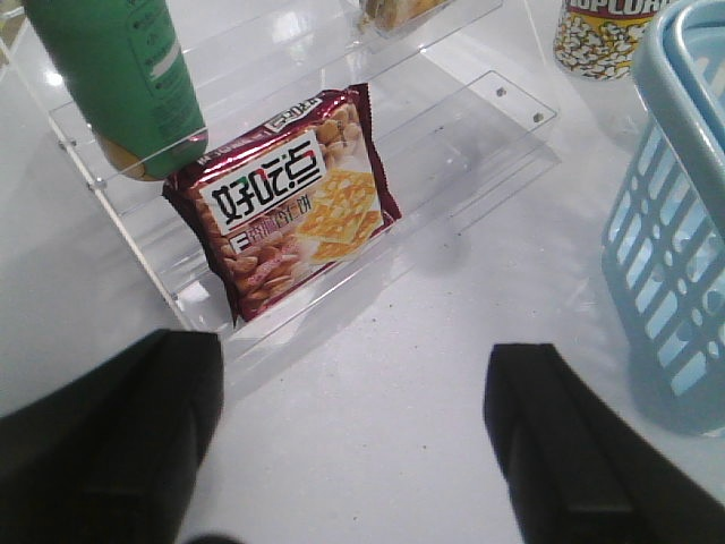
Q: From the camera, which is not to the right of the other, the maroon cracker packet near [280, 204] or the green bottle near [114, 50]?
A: the green bottle
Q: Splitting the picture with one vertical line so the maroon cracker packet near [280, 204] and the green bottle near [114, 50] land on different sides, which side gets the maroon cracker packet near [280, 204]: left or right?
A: right
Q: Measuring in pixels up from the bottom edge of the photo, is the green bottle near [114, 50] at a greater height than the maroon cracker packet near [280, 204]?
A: yes
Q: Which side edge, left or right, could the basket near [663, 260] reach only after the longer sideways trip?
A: left
